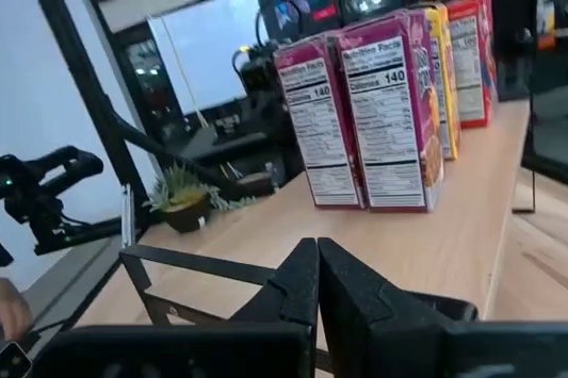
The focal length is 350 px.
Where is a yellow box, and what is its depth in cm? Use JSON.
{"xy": [440, 33], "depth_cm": 25.6}
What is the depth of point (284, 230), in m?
0.26
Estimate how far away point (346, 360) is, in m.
0.07
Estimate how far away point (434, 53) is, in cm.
26.4
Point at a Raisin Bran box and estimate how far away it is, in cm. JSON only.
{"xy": [307, 63], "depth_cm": 22.5}
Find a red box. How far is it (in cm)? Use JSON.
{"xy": [468, 17], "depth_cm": 32.0}
